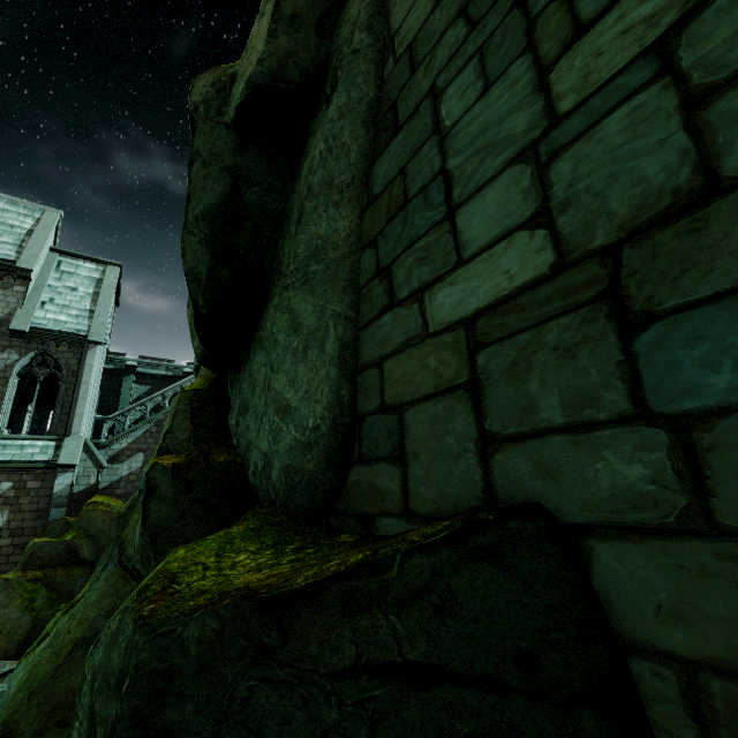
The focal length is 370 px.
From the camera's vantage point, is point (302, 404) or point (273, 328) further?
point (273, 328)

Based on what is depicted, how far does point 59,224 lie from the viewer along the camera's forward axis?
74.5ft

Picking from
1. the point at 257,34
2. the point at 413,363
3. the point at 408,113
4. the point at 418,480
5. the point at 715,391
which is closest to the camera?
the point at 715,391

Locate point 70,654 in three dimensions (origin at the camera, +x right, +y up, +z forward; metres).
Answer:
(-5.15, -4.93, 6.37)

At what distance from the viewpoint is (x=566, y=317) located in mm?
1941

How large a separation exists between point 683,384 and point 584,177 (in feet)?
3.91

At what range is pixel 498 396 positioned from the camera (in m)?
2.22

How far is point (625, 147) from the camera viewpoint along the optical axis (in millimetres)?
1812

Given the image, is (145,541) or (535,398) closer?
(535,398)

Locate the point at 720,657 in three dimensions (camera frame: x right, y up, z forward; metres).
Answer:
(1.24, -1.02, 1.30)

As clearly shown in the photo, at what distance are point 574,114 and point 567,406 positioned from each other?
1630mm

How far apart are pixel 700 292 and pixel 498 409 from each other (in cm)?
107

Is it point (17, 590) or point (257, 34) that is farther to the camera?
point (17, 590)

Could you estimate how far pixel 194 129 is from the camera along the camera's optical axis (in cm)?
581

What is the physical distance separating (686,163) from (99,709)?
13.4ft

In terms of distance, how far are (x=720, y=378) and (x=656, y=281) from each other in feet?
1.57

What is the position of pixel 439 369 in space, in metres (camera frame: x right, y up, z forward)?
(0.51, 0.00, 2.68)

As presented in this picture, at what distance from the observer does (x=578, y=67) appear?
6.84ft

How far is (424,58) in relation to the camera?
340cm

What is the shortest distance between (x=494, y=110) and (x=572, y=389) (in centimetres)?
205

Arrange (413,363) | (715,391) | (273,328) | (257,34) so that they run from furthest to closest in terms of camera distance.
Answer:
(257,34) → (273,328) → (413,363) → (715,391)

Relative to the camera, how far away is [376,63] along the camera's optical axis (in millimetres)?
4129

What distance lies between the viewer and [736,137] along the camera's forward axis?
4.81ft
